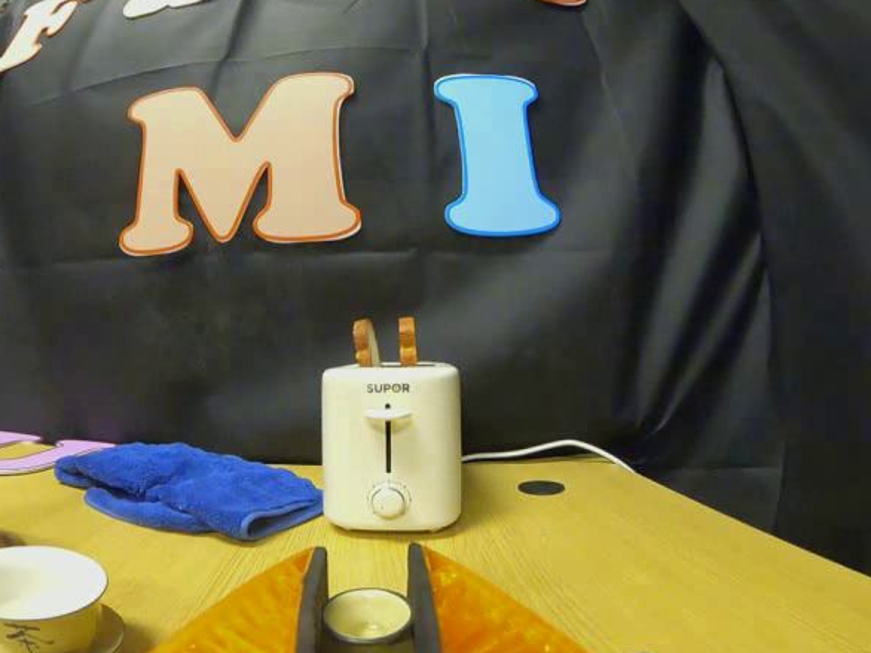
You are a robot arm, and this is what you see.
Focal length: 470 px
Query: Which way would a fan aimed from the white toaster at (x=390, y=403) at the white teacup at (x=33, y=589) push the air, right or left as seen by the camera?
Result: Left
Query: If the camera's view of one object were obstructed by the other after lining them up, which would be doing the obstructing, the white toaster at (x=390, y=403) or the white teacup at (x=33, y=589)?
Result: The white teacup
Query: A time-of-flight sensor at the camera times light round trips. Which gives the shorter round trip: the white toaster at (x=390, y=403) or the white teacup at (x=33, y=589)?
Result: The white teacup
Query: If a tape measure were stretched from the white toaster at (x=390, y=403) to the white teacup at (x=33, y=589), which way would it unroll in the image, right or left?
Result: Left
